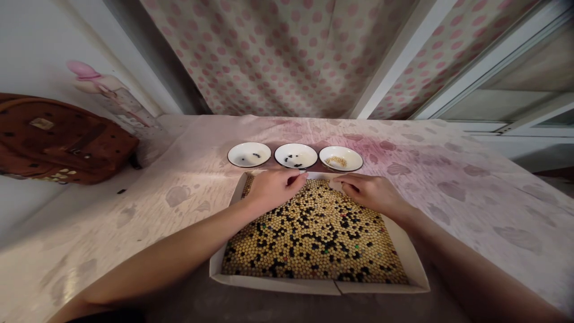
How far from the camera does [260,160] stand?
1.299ft

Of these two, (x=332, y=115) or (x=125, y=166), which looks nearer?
(x=125, y=166)

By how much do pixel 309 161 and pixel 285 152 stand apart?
74 millimetres

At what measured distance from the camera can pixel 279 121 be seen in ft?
1.769

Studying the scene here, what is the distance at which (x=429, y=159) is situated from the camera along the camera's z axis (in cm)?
42.1

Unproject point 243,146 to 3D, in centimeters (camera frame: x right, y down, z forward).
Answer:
(-9.9, -4.7, 37.4)

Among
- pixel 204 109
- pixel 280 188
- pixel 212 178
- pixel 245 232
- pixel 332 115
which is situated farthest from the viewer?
pixel 332 115

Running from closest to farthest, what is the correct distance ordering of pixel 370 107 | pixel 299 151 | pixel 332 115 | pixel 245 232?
pixel 245 232 → pixel 299 151 → pixel 370 107 → pixel 332 115

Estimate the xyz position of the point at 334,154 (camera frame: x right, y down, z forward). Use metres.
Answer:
(0.156, -0.021, 0.407)

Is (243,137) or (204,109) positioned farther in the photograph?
(204,109)

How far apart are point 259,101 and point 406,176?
65.7cm

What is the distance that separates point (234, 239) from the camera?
25.2 cm

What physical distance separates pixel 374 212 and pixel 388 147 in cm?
29.9

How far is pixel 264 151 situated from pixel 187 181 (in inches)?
8.41

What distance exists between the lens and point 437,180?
367 mm

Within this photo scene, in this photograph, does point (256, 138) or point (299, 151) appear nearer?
point (299, 151)

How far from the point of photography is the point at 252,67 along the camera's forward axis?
50.2 cm

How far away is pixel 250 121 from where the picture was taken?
54.1 centimetres

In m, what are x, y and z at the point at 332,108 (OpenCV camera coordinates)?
(0.251, -0.332, 0.678)

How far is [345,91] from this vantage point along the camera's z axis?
575 mm

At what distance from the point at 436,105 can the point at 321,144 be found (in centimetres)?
57.7

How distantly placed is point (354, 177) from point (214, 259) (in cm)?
29.8

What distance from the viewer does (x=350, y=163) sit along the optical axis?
0.374 meters
